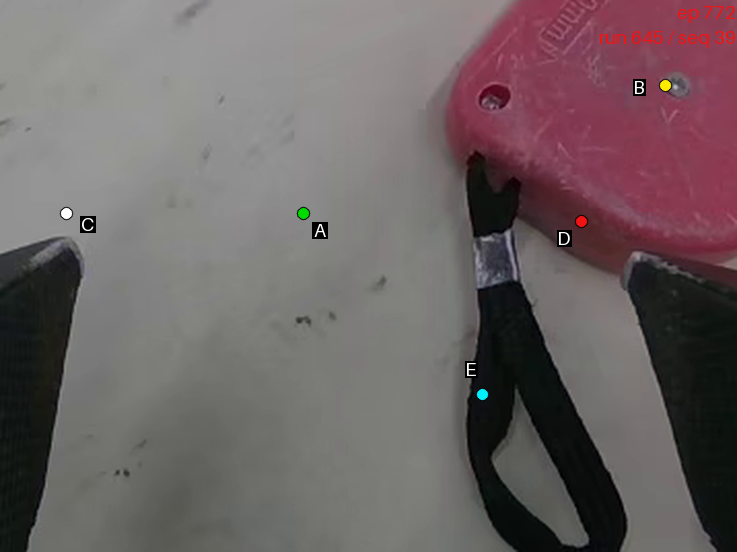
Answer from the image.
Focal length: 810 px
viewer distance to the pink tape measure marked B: 0.134 meters.
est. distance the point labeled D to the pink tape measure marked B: 0.027 meters.
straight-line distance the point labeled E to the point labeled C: 0.074 meters.
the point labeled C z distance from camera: 0.132 meters.
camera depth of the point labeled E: 0.129 meters.
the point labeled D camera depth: 0.131 meters.
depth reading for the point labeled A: 0.137 meters.
